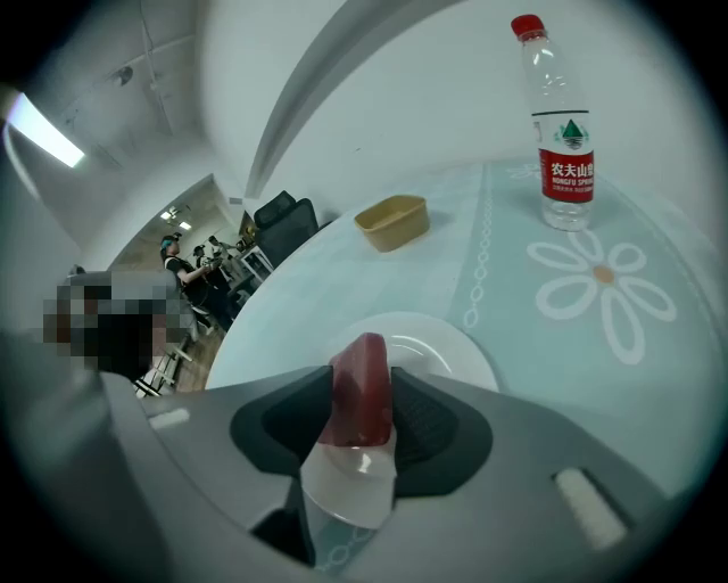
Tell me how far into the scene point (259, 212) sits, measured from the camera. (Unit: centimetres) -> about 111.4 centimetres
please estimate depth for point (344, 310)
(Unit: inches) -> about 8.6 inches
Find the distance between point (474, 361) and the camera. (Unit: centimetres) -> about 9.9 centimetres
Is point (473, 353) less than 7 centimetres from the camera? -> no
